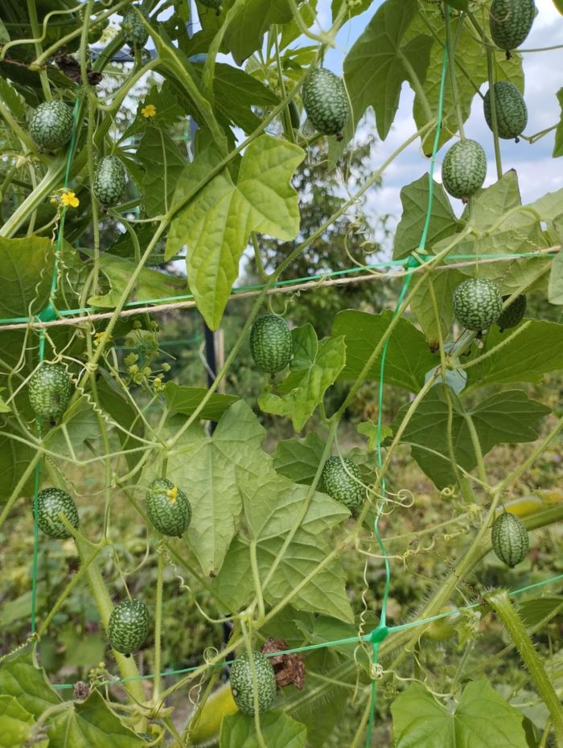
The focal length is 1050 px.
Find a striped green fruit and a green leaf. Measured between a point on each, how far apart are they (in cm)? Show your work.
Striped green fruit: at (326, 101), depth ≈ 41.3 cm
Green leaf: at (236, 220), depth ≈ 42.0 cm
Difference across the image ≈ 5.8 cm
Depth difference = 42.0 − 41.3 = 0.7 cm
Straight-line distance = √(difference across the image² + depth difference²) = √(5.8² + 0.7²) = 5.8 cm
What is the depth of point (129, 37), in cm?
44.9
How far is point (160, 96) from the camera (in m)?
0.512
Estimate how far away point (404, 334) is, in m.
0.490
